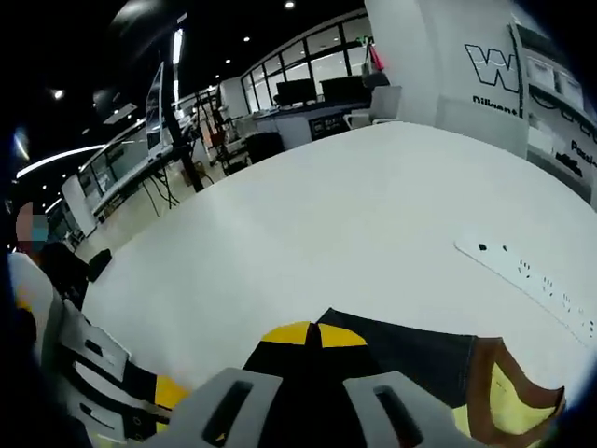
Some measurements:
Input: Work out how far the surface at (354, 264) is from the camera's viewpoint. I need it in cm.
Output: The depth is 16.9 centimeters.
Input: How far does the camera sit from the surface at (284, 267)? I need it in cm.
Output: Looks like 18.2 centimeters.
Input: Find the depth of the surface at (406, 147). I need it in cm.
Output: Estimated at 39.4 centimeters.
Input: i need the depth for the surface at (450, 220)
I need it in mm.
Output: Close to 185 millimeters.
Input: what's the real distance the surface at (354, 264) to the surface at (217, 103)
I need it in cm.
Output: I'd say 305.5 centimeters.
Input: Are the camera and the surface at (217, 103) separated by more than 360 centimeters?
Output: Nope
